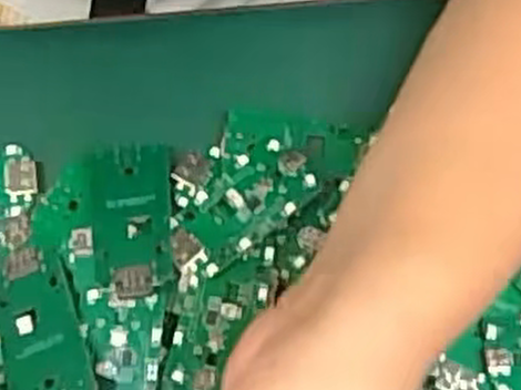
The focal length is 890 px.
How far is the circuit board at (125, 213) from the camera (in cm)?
34.1
